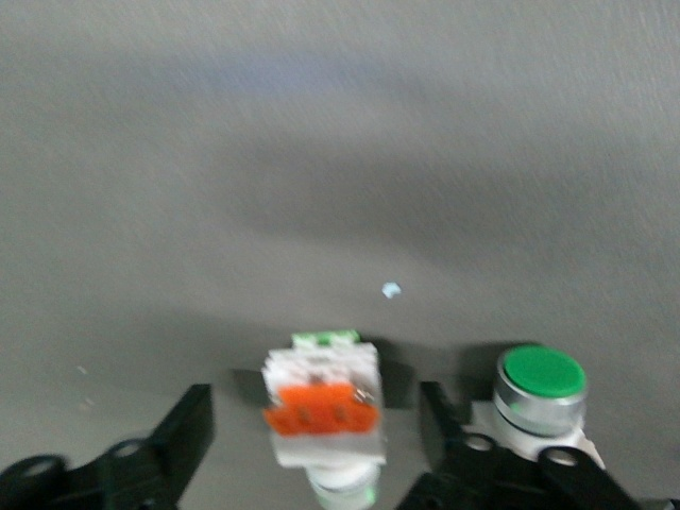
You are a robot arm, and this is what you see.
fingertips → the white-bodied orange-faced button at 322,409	3.8 cm.
